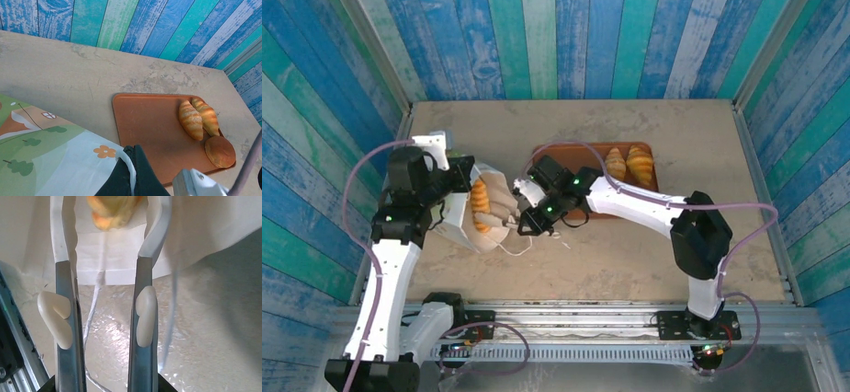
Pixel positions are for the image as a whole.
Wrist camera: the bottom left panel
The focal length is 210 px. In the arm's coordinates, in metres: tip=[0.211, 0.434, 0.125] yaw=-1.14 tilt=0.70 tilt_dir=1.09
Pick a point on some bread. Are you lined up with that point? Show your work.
Bread: pixel (117, 206)
Where the gripper would land if it went straight down: (106, 384)
Gap right in the picture ≈ -0.020 m (as if seen from straight overhead; perspective puts the point's pixel right of the landing spot)
Gap up in the picture ≈ 0.118 m
Picture right, in the arm's axes = (cos(yaw), sin(yaw)) = (cos(-1.14), sin(-1.14)) = (0.418, -0.909)
Picture up, in the arm's axes = (-sin(yaw), cos(yaw)) = (0.909, 0.418)
Move = gap right × picture right + gap up × picture up = -0.020 × (0.418, -0.909) + 0.118 × (0.909, 0.418) = (0.099, 0.068) m
Goal = tip + move = (0.211, 0.434) + (0.099, 0.068) = (0.310, 0.502) m
Distance to move = √(0.099² + 0.068²) = 0.120 m
Lined up (within 0.02 m)? 0.120 ≥ 0.02, so no
